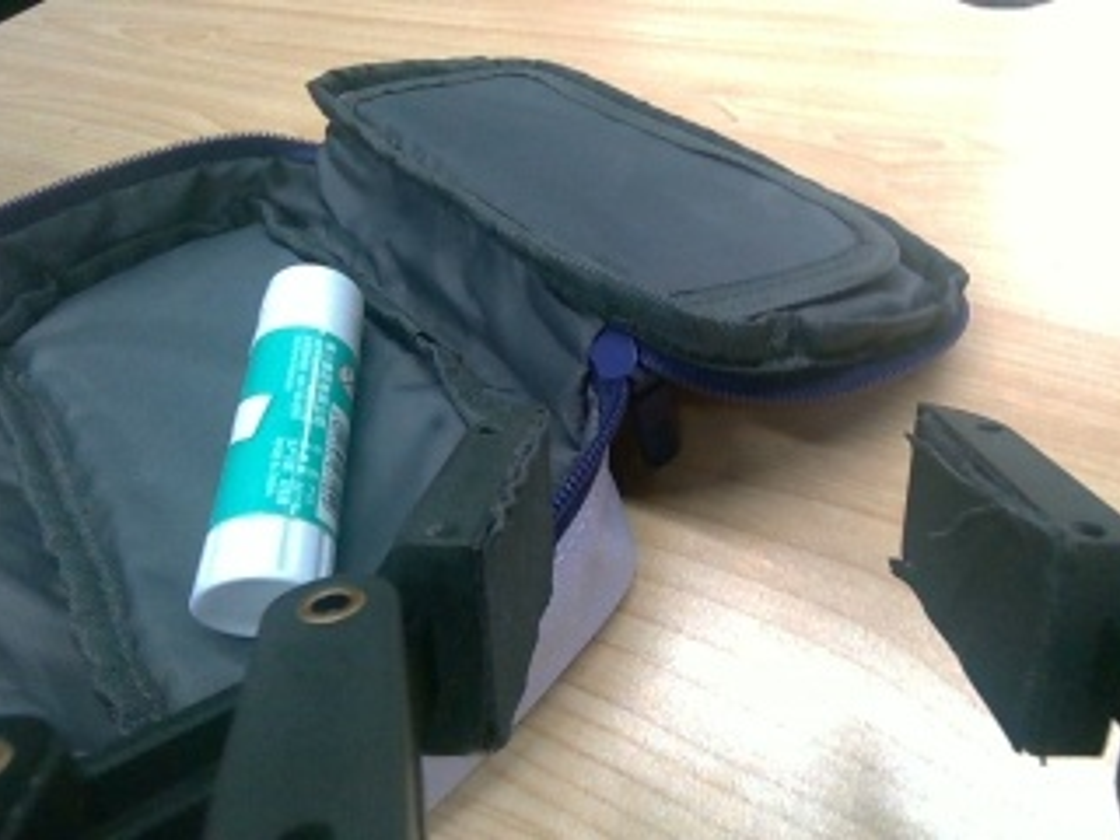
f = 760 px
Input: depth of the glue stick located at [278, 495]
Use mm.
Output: 157 millimeters.
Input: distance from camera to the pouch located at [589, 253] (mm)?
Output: 170 millimeters.
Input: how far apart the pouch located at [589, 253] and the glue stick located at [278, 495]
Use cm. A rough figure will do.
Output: 8 centimeters.
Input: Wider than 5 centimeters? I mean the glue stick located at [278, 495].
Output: Nope.
